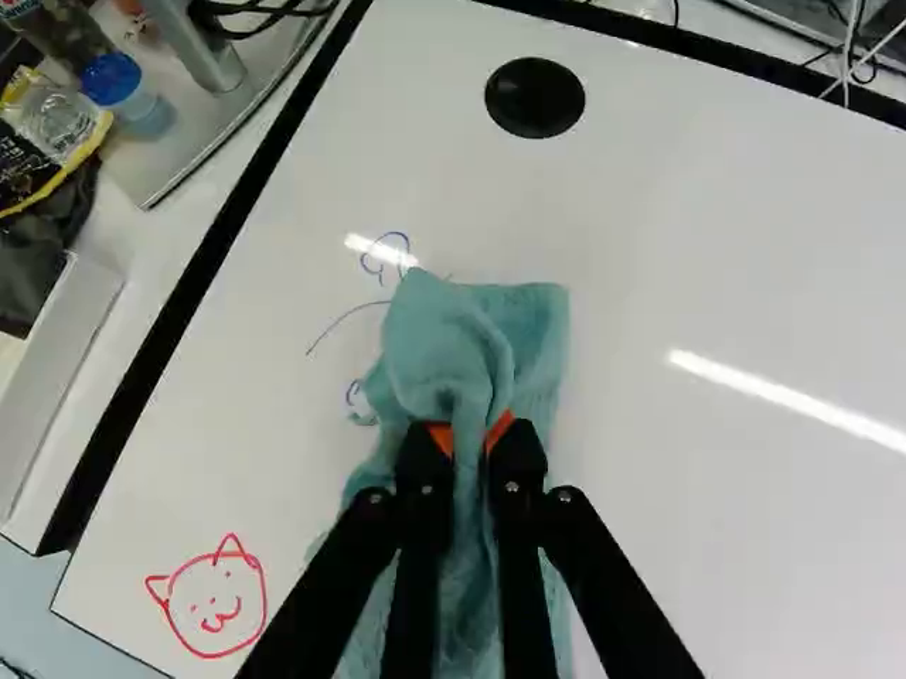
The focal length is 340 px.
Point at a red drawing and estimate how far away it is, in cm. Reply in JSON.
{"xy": [213, 601], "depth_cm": 21.4}
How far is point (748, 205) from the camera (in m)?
0.272
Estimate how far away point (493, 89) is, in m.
0.302
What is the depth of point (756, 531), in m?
0.221
